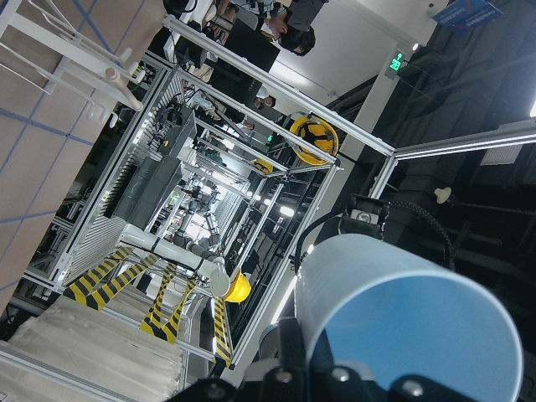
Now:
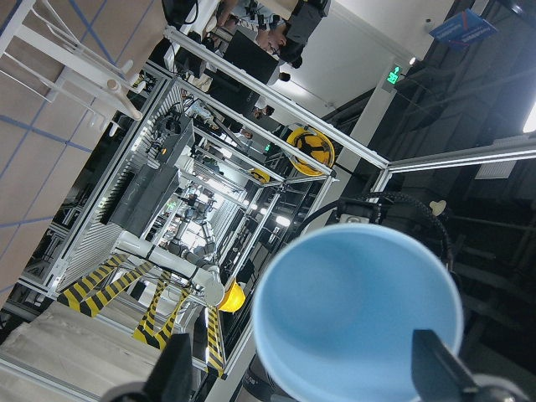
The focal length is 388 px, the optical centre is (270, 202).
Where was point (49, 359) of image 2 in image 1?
[58, 353]
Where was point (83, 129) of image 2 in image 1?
[83, 121]
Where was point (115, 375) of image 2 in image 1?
[124, 367]
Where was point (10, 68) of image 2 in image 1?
[5, 59]
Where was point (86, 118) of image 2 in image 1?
[86, 110]
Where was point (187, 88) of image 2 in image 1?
[188, 79]
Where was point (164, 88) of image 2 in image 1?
[165, 79]
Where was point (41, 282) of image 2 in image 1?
[46, 277]
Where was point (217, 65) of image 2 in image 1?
[218, 54]
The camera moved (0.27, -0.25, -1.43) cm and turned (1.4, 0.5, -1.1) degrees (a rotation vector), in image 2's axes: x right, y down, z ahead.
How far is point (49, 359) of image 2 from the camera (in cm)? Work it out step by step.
Same point in image 1: (58, 353)
Lens distortion: small
With the camera's turn undone = (58, 353) rotated by (-1.4, -0.5, 1.1) degrees = (48, 361)
Disparity in y = 361 − 359 = 2 px, too small to triangulate
Depth ≈ 236.7 cm
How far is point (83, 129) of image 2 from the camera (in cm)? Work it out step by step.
Same point in image 1: (83, 121)
Lens distortion: small
With the camera's turn undone = (83, 121) rotated by (-1.4, -0.5, 1.1) degrees = (81, 127)
Disparity in x = 81 − 83 = -2 px, too small to triangulate
Depth ≈ 106.6 cm
